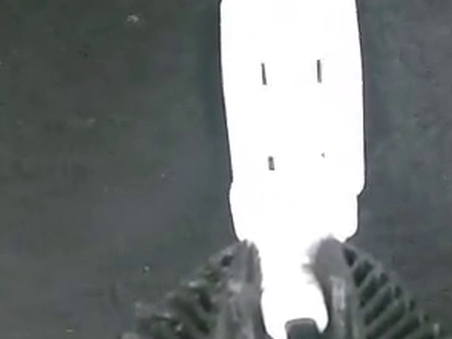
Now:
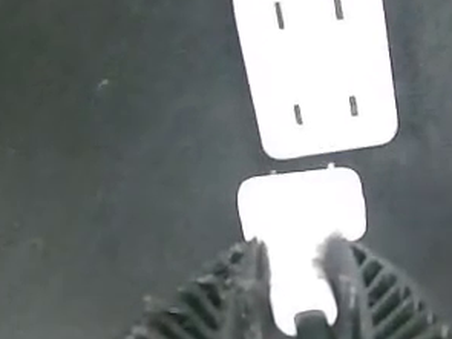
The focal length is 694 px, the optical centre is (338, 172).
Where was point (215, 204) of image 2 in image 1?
[208, 168]
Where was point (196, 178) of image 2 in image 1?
[199, 139]
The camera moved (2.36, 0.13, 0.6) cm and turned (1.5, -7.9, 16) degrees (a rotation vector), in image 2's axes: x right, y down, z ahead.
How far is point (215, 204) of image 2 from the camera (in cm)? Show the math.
In image 1: (208, 168)
Lens distortion: small
Corrected for the turn = (208, 168) rotated by (-1.5, 7.9, -16) degrees = (310, 208)
Parallax in x = 310 − 215 = 95 px
Pixels from centre = 310 − 338 = -28 px
Depth = (focal length × move right − pixels from centre × move ahead) ÷ parallax = (694 × 2.36 − (-28) × 0.6) ÷ 95 = (1637.84 − (-16.8)) ÷ 95 = 1654.64 ÷ 95 = 17.4 cm
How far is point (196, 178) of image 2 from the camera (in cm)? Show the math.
In image 1: (199, 139)
Lens distortion: small
Corrected for the turn = (199, 139) rotated by (-1.5, 7.9, -16) degrees = (294, 183)
Parallax in x = 294 − 196 = 98 px
Pixels from centre = 294 − 338 = -44 px
Depth = (focal length × move right − pixels from centre × move ahead) ÷ parallax = (694 × 2.36 − (-44) × 0.6) ÷ 98 = (1637.84 − (-26.4)) ÷ 98 = 1664.24 ÷ 98 = 17.0 cm
